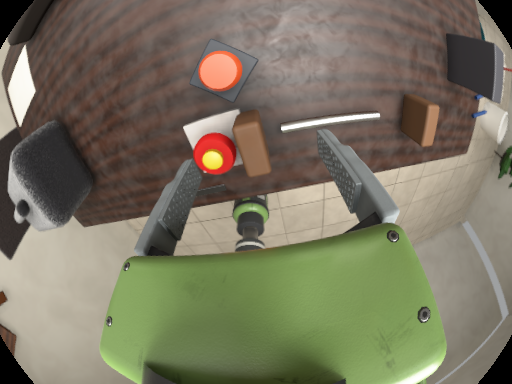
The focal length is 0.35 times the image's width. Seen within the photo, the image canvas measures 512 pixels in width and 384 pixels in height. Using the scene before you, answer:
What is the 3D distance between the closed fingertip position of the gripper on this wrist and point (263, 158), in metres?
0.145

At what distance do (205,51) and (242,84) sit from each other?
0.287 ft

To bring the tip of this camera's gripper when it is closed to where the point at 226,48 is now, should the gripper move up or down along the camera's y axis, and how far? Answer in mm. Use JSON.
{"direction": "up", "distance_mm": 198}

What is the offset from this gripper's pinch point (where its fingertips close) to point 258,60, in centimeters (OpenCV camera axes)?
(0.5, -20.1, 10.9)

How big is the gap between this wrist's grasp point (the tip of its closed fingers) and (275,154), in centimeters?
24.8

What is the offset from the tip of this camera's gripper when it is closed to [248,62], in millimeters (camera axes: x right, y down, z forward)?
(-11, -178, 89)

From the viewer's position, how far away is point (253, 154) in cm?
28.1

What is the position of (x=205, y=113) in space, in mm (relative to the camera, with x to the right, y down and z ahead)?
(-100, -156, 317)

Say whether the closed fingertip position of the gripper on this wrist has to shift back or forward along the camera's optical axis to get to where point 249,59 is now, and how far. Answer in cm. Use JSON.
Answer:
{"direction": "forward", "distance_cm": 8.5}

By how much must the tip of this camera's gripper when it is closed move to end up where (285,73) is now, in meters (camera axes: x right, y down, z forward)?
(0.054, -0.184, 0.124)

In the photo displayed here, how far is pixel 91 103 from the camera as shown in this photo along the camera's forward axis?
260mm

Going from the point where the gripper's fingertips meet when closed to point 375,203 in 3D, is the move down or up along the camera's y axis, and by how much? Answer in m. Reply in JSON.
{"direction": "down", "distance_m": 0.036}

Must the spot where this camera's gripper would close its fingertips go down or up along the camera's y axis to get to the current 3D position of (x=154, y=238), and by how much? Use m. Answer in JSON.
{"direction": "down", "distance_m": 0.057}

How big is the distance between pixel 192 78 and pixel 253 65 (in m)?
0.105

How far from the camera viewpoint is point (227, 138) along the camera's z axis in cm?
29.6

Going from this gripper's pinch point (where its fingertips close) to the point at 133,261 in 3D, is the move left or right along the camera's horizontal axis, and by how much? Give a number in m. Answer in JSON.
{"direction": "left", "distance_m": 0.048}

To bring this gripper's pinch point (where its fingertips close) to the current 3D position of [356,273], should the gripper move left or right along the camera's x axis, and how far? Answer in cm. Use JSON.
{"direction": "right", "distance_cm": 2.6}

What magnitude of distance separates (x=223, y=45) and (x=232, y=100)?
0.329 feet

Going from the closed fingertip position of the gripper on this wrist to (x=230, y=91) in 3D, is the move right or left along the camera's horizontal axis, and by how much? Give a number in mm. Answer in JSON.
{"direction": "left", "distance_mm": 42}

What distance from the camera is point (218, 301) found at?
3.9 centimetres
